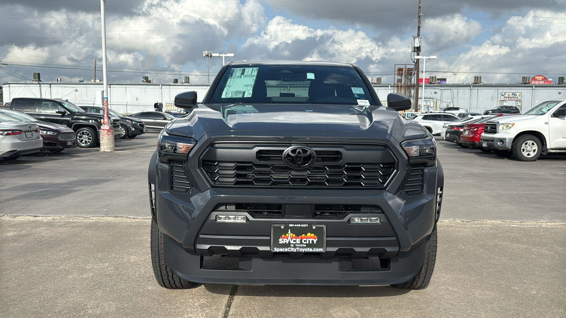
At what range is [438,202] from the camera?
2975 millimetres

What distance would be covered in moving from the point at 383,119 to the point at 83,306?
2.37 meters

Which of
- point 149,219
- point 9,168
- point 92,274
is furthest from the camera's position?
point 9,168

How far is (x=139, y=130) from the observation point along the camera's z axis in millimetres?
22375

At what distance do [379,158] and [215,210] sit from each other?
1.01 metres

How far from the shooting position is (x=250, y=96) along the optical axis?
159 inches

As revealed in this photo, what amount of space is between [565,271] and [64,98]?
58.4 m

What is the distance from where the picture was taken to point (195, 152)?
8.80 feet

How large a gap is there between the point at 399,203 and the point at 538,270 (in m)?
1.95

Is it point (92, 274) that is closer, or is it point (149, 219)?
point (92, 274)

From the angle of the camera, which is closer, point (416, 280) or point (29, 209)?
point (416, 280)

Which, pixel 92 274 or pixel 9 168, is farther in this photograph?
pixel 9 168

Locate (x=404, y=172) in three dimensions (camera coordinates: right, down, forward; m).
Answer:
(0.72, 0.08, 2.70)

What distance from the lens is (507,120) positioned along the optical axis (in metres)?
12.8

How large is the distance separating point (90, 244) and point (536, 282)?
3.93 m

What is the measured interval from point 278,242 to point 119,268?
180cm

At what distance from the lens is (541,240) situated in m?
4.70

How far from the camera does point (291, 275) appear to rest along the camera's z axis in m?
2.73

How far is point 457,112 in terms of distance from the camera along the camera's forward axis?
109 feet

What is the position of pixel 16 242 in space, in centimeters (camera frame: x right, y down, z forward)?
(-262, 82, 448)

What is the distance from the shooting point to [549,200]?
6.87 m

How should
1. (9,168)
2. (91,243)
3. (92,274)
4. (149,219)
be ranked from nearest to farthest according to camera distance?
(92,274), (91,243), (149,219), (9,168)

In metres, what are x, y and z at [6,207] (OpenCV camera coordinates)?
(-3.69, 0.65, 6.10)
